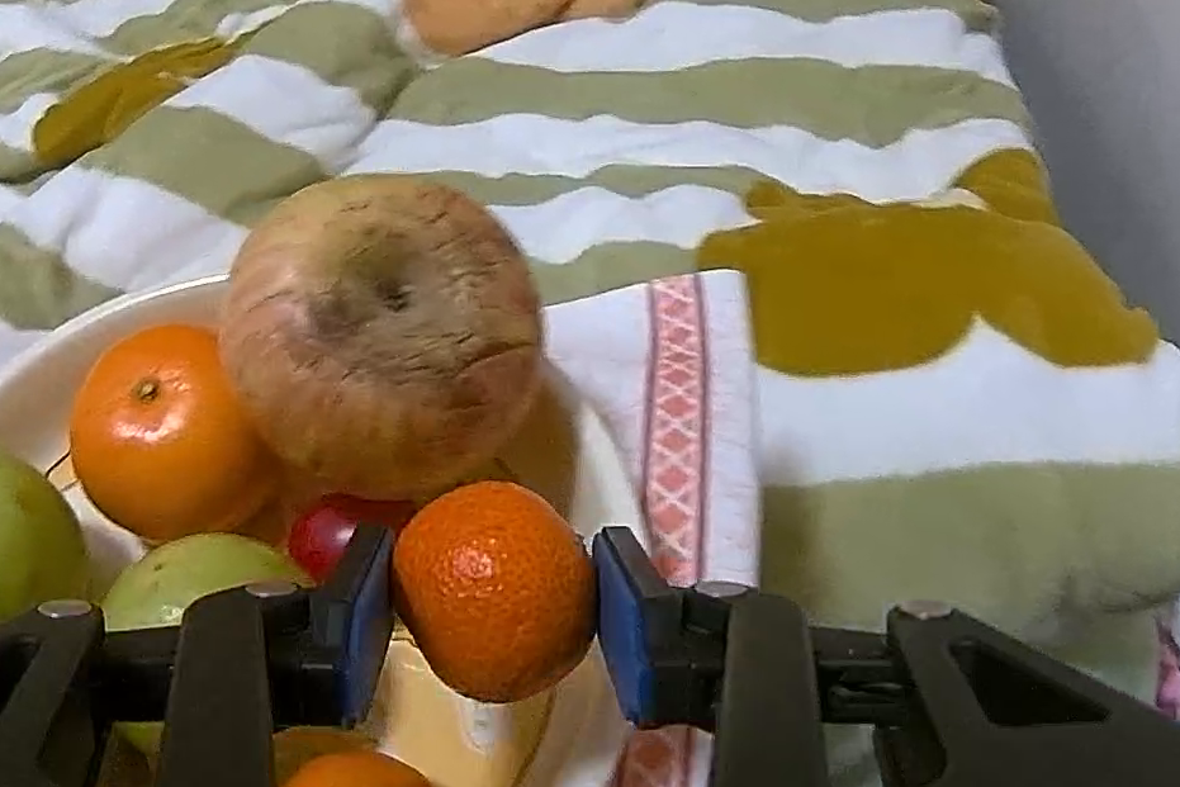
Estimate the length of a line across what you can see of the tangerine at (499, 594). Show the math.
Real size ~ 3.1 cm
Edges: (441, 497), (554, 685)
Apparent size = sqrt((554 - 441)**2 + (685 - 497)**2) = 219 px
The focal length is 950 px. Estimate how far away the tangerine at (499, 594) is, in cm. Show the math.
Depth = focal length * real size / apparent size = 950 * 3.1 / 219 = 13.4 cm
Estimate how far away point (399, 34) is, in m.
0.708
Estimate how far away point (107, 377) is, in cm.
22.8
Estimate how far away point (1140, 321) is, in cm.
36.1
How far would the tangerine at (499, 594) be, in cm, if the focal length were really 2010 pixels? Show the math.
Depth = focal length * real size / apparent size = 2010 * 3.1 / 219 = 28.5 cm
